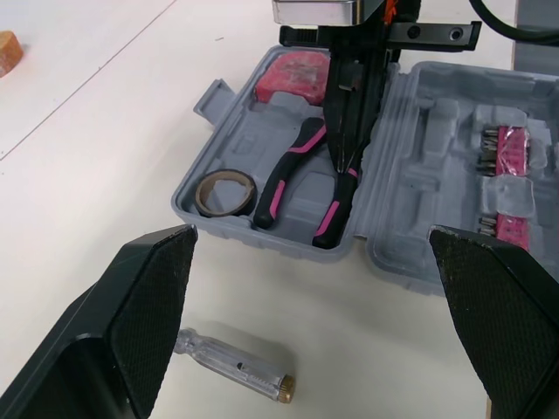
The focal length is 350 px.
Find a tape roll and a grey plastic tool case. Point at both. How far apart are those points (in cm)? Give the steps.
Tape roll: pixel (206, 185), depth ≈ 24.4 cm
Grey plastic tool case: pixel (422, 182), depth ≈ 23.1 cm
Offset in the image plane ≈ 14.7 cm
Depth offset = 24.4 - 23.1 = 1.3 cm
Distance = √(offset in the image plane² + depth offset²) = √(14.7² + 1.3²) = 14.8 cm
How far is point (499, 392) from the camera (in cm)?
7.0
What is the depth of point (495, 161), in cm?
23.3
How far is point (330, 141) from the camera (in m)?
0.230
